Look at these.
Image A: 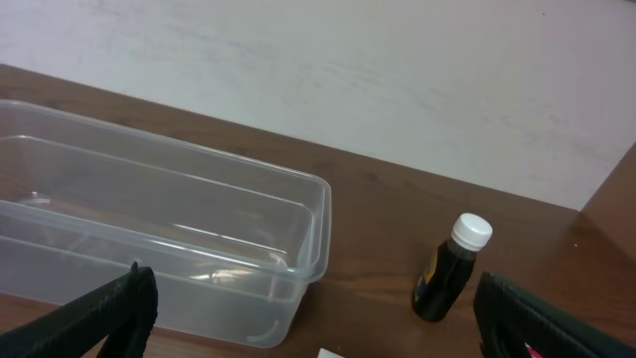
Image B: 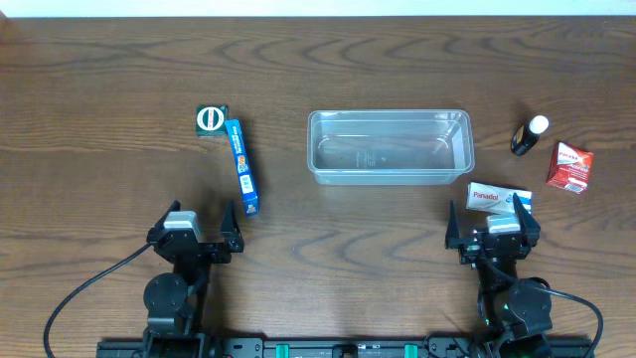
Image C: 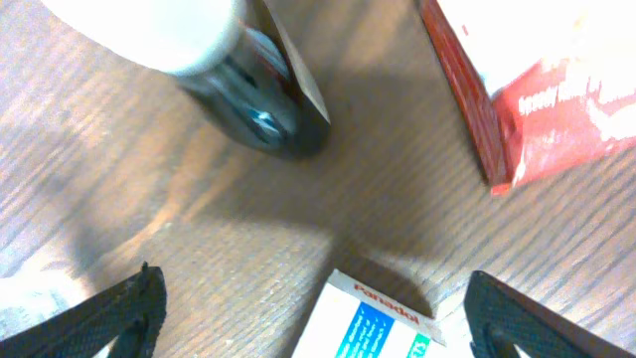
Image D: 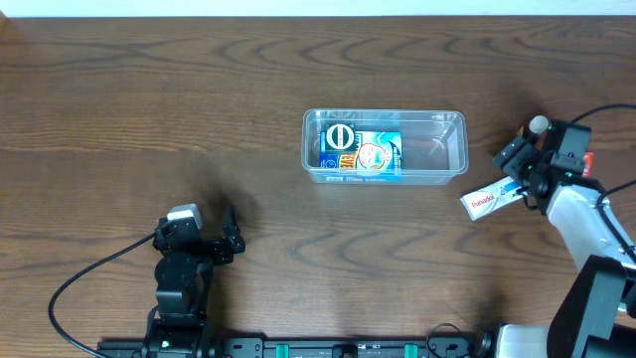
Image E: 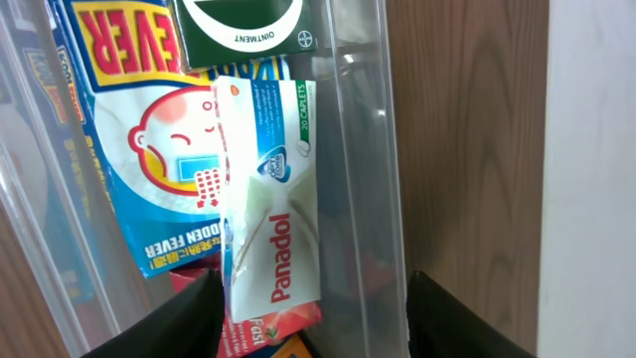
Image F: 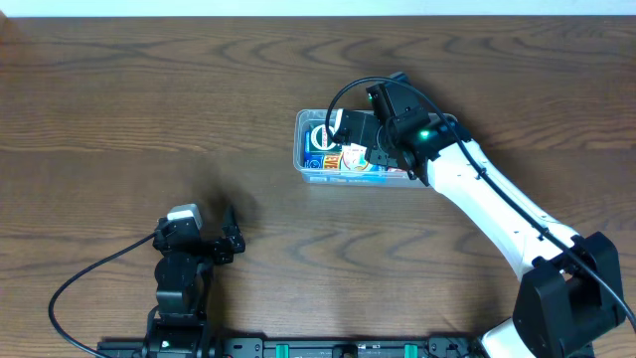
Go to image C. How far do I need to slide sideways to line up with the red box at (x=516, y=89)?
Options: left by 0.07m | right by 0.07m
right by 0.07m
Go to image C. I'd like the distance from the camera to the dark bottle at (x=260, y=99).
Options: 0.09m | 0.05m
0.09m
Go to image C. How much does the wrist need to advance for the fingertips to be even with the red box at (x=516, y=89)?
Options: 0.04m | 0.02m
0.04m
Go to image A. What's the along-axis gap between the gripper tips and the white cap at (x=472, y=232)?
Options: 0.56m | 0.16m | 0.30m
0.16m
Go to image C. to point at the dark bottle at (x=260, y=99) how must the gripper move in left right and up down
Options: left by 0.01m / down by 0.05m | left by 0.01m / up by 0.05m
left by 0.01m / up by 0.05m
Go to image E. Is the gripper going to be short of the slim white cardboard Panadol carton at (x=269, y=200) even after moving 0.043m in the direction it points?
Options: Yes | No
Yes
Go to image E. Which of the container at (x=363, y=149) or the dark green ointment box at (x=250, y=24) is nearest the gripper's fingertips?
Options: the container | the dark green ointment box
the dark green ointment box
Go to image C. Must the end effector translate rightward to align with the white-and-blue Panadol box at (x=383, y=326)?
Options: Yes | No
Yes
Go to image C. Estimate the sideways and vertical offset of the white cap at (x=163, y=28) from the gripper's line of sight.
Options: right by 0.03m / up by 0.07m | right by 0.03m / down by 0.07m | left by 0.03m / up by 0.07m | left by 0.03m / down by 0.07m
left by 0.03m / up by 0.07m
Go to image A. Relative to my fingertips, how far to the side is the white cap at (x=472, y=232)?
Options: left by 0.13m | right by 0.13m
right by 0.13m
